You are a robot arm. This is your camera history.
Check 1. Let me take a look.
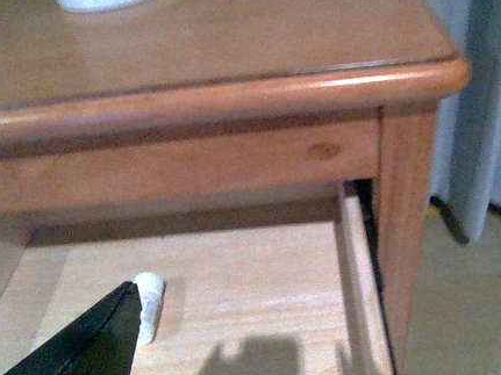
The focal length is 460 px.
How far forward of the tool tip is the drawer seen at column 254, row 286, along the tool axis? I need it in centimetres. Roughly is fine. 25
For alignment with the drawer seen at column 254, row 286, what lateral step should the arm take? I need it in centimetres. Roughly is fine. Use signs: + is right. -4
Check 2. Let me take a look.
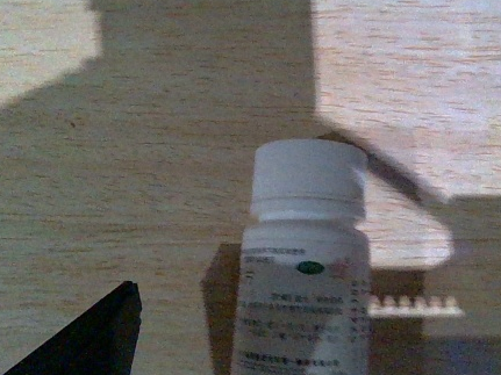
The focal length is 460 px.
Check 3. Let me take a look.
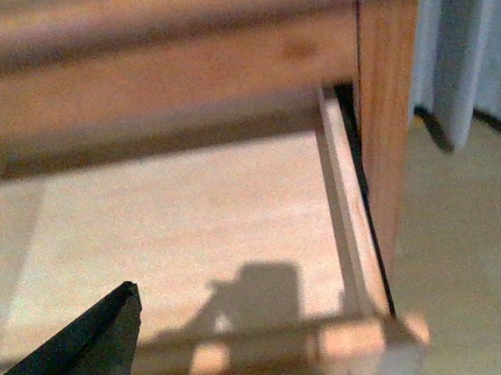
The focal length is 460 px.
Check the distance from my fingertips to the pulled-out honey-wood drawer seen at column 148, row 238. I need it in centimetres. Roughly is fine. 34
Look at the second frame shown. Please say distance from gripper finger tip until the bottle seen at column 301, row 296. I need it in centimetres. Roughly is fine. 1
